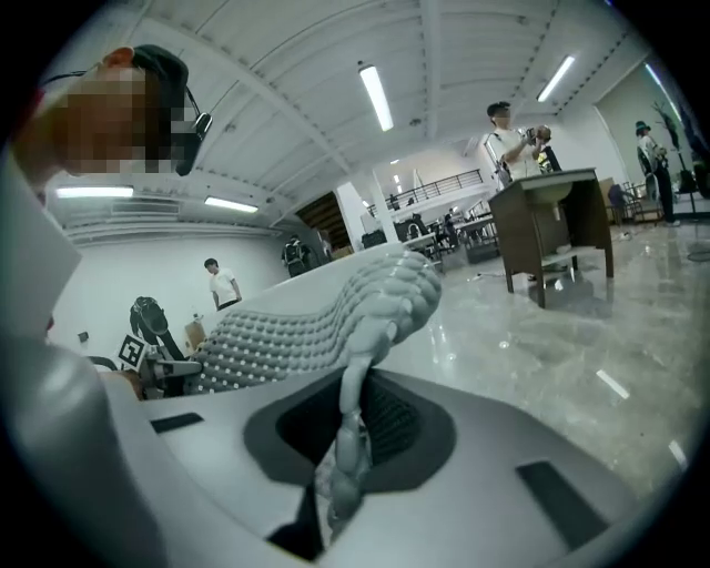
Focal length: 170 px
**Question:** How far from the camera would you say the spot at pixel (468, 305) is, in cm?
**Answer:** 124.8 centimetres

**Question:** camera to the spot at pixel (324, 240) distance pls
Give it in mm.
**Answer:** 4447 millimetres

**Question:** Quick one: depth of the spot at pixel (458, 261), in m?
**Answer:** 3.252 metres

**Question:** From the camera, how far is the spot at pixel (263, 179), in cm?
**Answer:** 276.6 centimetres

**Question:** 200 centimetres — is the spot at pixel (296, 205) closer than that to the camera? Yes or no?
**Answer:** no

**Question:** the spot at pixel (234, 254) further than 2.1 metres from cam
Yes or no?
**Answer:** yes

